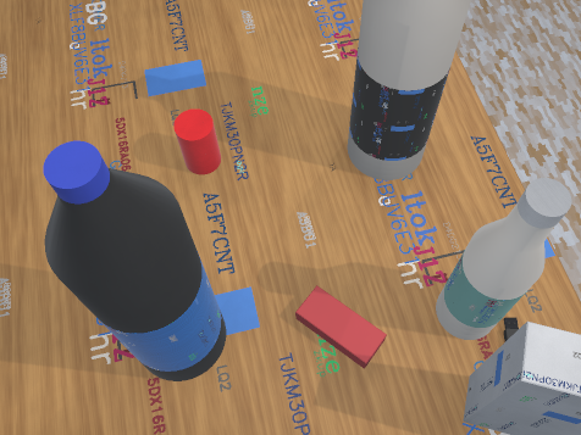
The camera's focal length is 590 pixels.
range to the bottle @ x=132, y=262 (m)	0.354
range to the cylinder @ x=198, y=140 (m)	0.618
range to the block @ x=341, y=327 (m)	0.566
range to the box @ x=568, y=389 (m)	0.391
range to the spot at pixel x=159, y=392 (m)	0.564
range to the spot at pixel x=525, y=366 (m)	0.399
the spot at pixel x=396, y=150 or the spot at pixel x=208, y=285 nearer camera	spot at pixel x=208, y=285
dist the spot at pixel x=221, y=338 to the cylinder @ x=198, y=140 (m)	0.204
